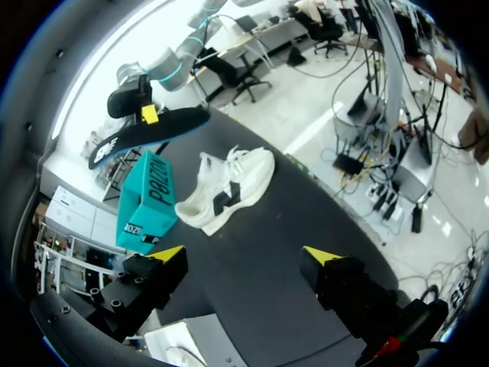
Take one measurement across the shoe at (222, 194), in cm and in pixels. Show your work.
True size ~ 24.4 cm
Edge pixels: (204, 231), (244, 150)
Apparent size = sqrt((244 - 204)**2 + (231 - 150)**2) = 90 px
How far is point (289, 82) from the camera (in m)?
1.889
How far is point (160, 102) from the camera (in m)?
2.464
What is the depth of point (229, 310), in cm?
30.5
